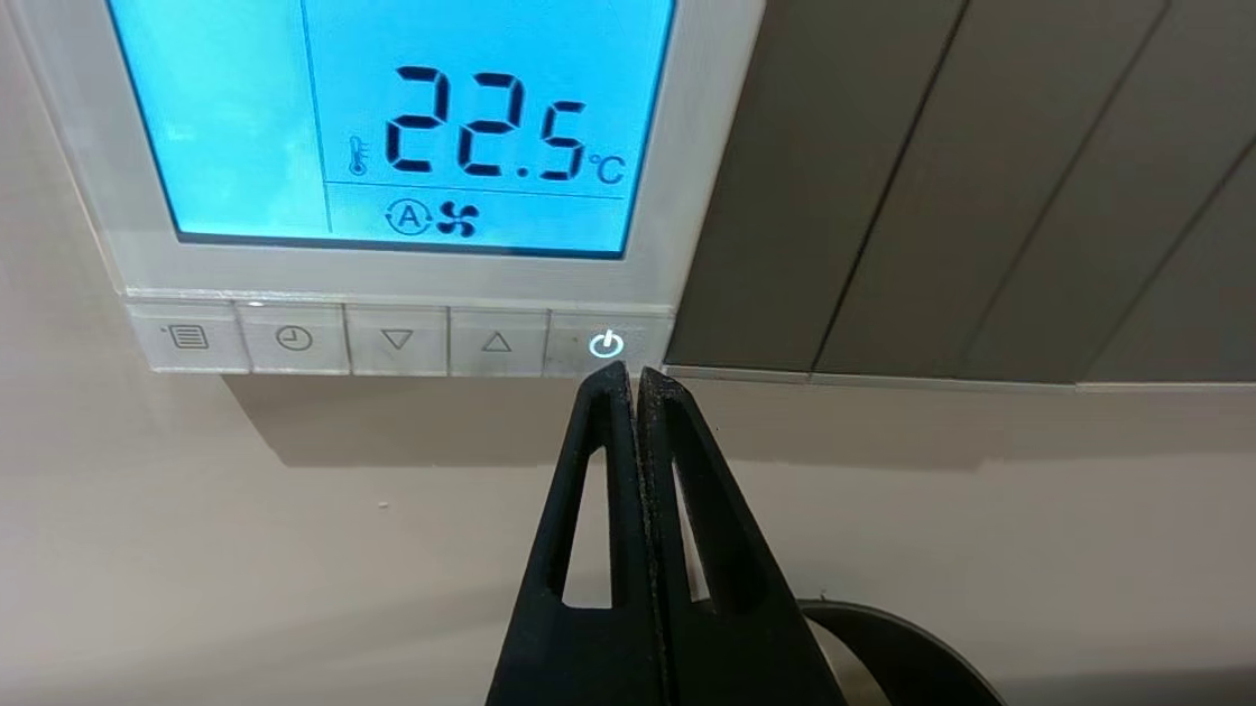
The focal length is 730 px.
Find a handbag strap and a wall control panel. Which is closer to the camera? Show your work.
Handbag strap: at (922, 683), depth: about 23.1 cm
Wall control panel: at (691, 145), depth: about 10.4 cm
Compare the depths: 10.4 < 23.1
Closer to the camera: wall control panel
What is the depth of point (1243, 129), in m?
0.114
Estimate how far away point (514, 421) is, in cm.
16.3
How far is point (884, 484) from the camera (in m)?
0.195
